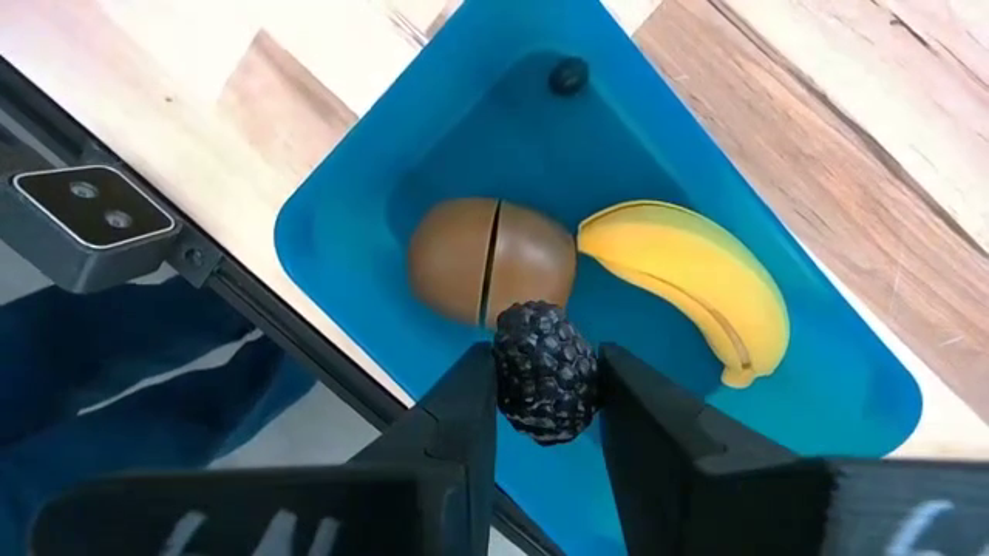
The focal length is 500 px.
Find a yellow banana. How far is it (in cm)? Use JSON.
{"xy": [689, 294], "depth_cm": 18.6}
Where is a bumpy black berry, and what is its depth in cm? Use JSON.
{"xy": [544, 371], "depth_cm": 9.5}
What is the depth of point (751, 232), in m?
0.163
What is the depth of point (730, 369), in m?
0.197
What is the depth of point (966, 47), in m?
0.179
